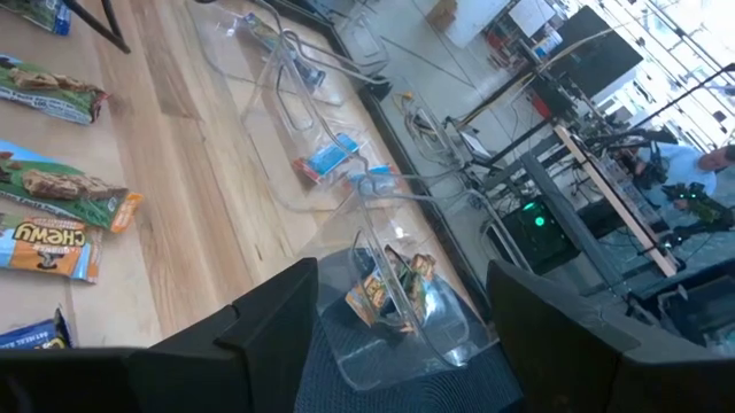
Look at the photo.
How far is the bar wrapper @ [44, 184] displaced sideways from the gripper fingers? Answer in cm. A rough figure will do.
22 cm to the left
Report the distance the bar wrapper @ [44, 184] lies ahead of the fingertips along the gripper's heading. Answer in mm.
130 mm
